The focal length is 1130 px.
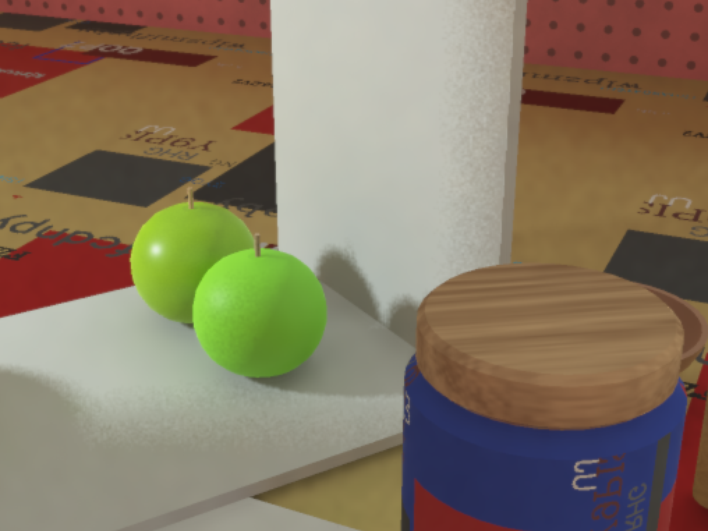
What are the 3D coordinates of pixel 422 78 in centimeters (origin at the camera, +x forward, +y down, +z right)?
(47.6, -7.9, 2.9)

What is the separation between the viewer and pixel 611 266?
2.064ft

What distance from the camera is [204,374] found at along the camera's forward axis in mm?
507

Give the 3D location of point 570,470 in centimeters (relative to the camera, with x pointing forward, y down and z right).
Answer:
(26.4, 4.8, 5.1)

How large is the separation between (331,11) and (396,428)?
7.80 inches

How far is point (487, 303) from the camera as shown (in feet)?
0.960

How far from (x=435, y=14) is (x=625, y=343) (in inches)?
8.82

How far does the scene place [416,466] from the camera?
0.290m

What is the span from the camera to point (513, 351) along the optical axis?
10.57 inches

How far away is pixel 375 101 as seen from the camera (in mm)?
512

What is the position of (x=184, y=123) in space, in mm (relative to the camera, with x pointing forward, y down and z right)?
(878, -111, -132)

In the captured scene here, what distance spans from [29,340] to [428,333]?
12.24 inches

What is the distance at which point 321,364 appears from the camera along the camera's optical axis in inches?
20.29

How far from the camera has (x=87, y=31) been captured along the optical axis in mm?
1175

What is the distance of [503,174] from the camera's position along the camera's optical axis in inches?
17.45

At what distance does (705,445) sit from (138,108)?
615 mm

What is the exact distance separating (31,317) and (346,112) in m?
0.187
